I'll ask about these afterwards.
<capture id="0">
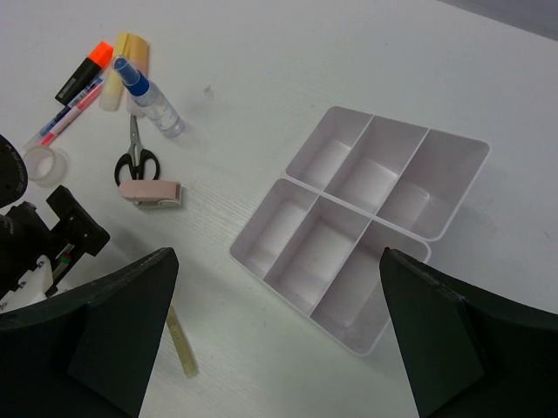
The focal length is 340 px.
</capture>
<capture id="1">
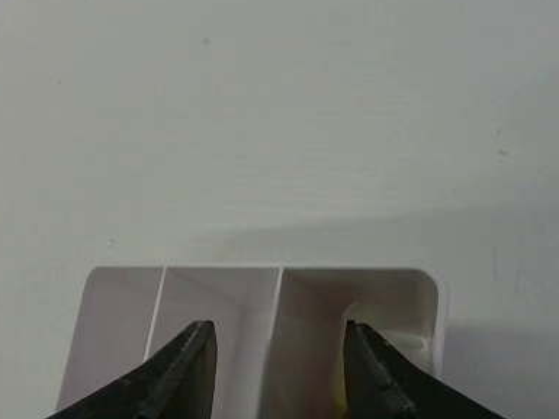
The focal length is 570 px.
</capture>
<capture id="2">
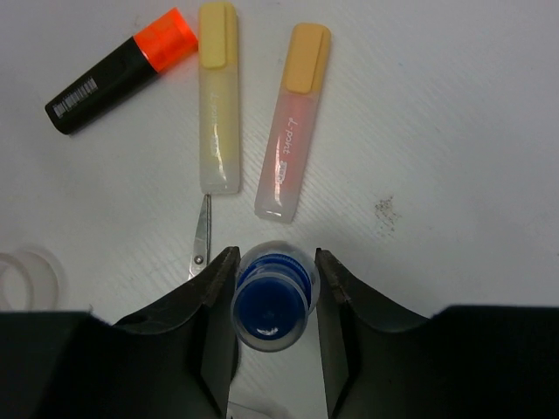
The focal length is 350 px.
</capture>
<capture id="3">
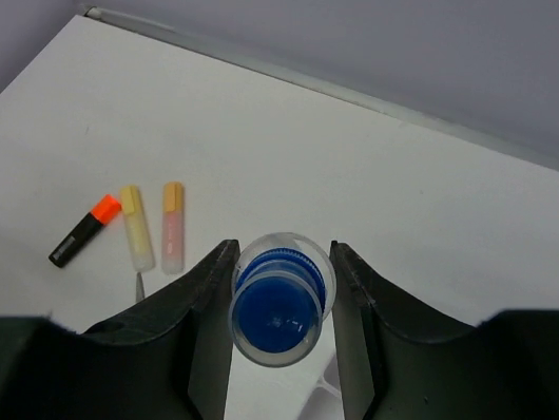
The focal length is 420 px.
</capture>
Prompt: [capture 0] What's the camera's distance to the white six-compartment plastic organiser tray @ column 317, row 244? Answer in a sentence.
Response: The white six-compartment plastic organiser tray @ column 317, row 244 sits about 38.7 centimeters away.

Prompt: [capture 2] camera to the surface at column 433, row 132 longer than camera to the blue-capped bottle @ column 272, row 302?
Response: Yes

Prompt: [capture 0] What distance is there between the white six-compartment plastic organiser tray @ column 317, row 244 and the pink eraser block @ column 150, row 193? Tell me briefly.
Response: About 19.9 centimeters, straight-line.

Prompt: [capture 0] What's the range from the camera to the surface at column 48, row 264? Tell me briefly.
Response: Around 26.9 centimeters.

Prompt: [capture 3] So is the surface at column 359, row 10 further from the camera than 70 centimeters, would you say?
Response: No

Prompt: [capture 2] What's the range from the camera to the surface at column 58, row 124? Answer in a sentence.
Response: Its depth is about 21.2 centimeters.

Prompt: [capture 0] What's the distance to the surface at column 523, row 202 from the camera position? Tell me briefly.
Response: 37.9 centimeters or so.

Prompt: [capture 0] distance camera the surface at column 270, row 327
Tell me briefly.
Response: 37.4 centimeters or so.

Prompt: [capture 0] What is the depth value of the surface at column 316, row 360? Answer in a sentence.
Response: I'd estimate 36.1 centimeters.

